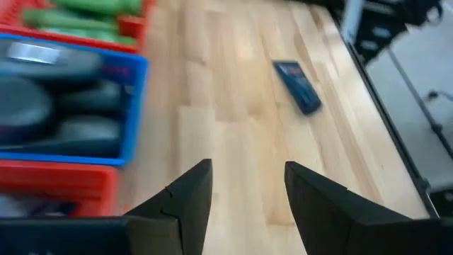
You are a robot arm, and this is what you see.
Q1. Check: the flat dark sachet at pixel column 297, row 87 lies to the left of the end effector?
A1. nope

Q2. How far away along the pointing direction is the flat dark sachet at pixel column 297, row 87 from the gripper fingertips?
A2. 22.5 cm

